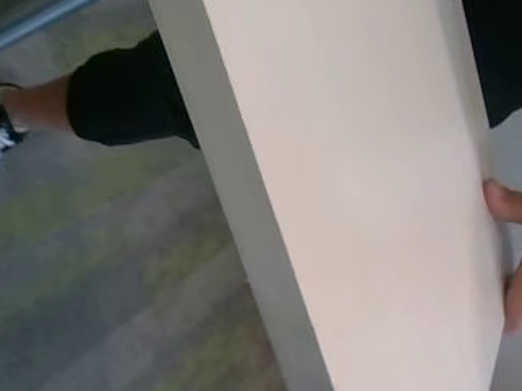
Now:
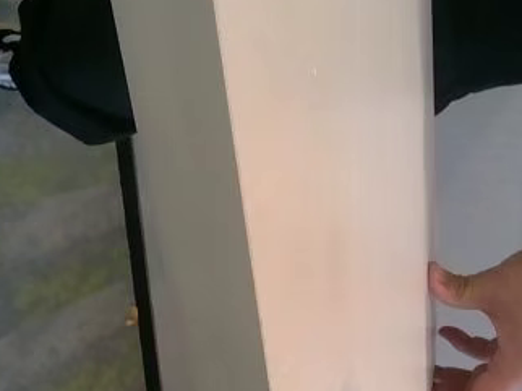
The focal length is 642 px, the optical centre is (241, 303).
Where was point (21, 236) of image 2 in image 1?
[138, 219]
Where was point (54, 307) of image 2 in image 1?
[179, 277]
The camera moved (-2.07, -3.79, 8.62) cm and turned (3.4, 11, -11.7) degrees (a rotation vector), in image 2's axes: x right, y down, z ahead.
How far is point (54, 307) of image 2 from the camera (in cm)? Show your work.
Match in image 1: (179, 277)
Lens distortion: small
Without the rotation = (179, 277) rotated by (-3.4, -11, 11.7) degrees = (55, 289)
Disparity in y = 289 - 307 = -18 px
Pixels from centre = 289 - 303 = -14 px
Depth = (focal length * move down - pixels from centre * move ahead) / disparity = (642 * (-3.79) - (-14) * 8.62) / (-18) = (-2433.18 - (-120.68)) / (-18) = -2312.5 / (-18) = 128.5 cm
